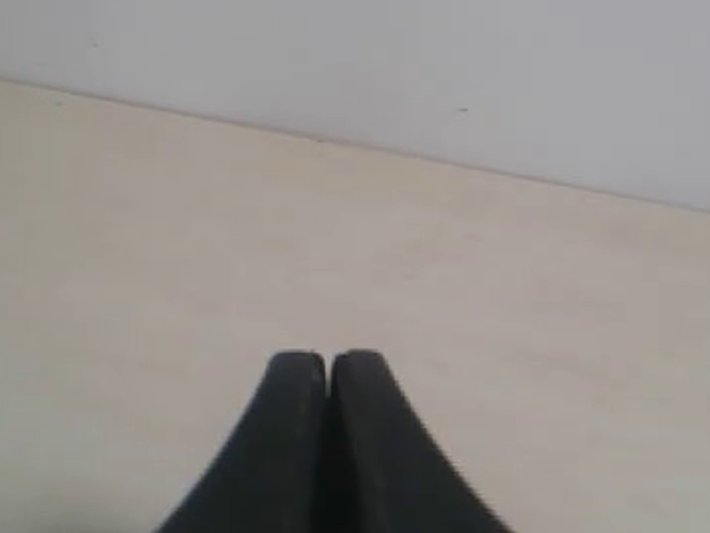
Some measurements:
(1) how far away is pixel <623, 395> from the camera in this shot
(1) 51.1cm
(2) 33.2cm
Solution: (1) 51.1cm
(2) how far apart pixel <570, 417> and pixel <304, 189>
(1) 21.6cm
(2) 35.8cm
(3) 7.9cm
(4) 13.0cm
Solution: (1) 21.6cm
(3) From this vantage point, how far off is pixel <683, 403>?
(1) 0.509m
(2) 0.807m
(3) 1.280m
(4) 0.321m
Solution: (1) 0.509m
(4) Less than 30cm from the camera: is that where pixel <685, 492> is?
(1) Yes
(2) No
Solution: (2) No
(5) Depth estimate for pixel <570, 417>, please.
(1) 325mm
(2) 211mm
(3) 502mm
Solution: (3) 502mm
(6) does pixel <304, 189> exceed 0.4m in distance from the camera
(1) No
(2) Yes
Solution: (2) Yes
